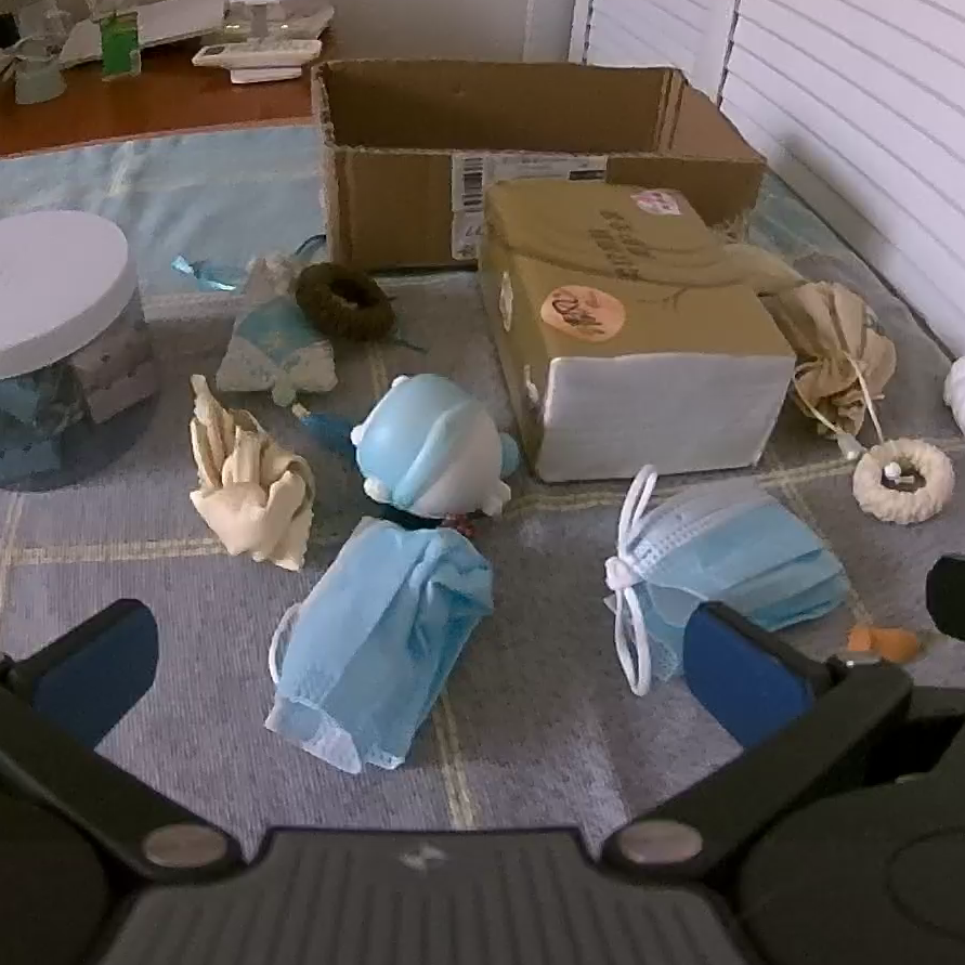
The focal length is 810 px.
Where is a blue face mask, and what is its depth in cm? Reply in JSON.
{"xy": [379, 635], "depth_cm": 21.1}
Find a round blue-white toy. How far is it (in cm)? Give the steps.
Position in the image: (433, 454)
Endpoints: (374, 407), (499, 512)
Size in the image = √((499 − 374)² + (512 − 407)²) = 163 px
Real size ≈ 5.6 cm
Distance from the camera = focal length × real size / size in the image = 810 × 5.6 / 163 = 27.8 cm
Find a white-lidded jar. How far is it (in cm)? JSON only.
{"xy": [18, 322], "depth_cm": 25.3}
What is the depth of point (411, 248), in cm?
38.5
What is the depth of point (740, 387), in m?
0.273
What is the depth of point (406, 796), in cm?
20.9
